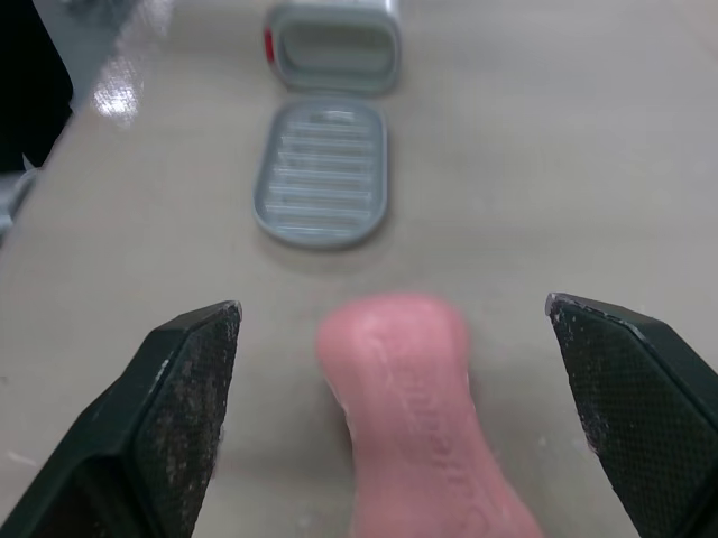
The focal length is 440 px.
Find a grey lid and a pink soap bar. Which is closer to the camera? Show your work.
Grey lid: at (320, 189), depth ≈ 21.1 cm
Pink soap bar: at (393, 352), depth ≈ 13.5 cm
Depths: 13.5 < 21.1
Answer: pink soap bar
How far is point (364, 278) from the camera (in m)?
0.184
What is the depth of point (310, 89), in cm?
25.1
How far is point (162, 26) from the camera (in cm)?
30.5
